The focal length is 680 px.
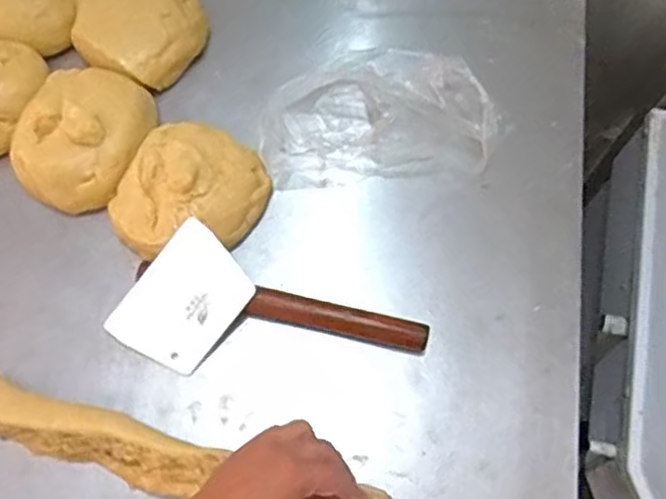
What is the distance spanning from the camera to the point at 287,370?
63.0 cm

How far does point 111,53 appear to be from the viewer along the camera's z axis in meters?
0.698

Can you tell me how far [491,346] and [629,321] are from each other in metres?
0.214

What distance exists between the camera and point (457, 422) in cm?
61.9

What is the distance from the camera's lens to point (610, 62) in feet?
2.899

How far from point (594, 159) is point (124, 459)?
833 millimetres

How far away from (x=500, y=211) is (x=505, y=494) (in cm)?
27.3

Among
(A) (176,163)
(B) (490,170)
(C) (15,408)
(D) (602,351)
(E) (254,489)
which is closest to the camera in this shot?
(E) (254,489)

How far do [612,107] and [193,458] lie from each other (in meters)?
0.741

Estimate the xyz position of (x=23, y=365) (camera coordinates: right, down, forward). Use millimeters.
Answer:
(-292, 110, 644)

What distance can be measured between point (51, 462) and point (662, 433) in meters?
0.582

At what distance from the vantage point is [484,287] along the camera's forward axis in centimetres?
66.6

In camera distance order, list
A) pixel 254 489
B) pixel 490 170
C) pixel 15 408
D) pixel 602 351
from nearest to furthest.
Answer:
1. pixel 254 489
2. pixel 15 408
3. pixel 490 170
4. pixel 602 351

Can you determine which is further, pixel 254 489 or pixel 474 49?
pixel 474 49

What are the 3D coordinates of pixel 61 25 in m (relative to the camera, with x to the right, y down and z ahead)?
(-0.293, -0.243, 0.738)

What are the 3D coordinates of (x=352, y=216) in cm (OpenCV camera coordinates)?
(2.0, -3.4, 69.9)

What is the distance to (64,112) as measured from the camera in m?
0.667

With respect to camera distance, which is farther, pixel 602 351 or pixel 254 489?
pixel 602 351

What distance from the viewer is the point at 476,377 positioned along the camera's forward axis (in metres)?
0.632

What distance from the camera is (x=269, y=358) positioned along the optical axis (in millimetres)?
632

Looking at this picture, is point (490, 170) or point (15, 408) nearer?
point (15, 408)

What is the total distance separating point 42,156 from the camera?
66.4cm

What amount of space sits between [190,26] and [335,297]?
1.085 feet
